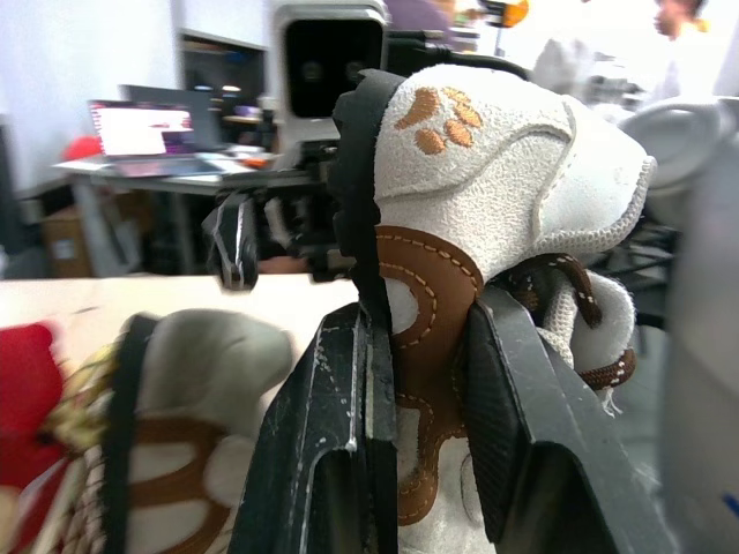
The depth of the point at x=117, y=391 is 16 cm.
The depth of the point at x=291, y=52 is 17 cm.
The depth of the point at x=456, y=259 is 8 cm.
